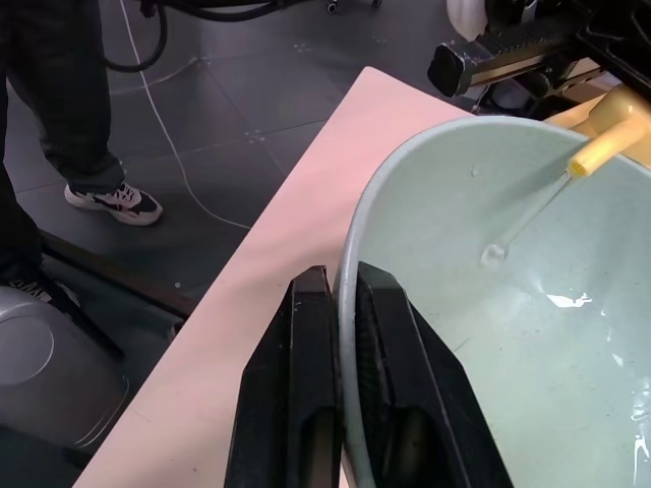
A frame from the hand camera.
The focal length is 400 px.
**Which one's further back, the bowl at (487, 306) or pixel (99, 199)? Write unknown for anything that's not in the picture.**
pixel (99, 199)

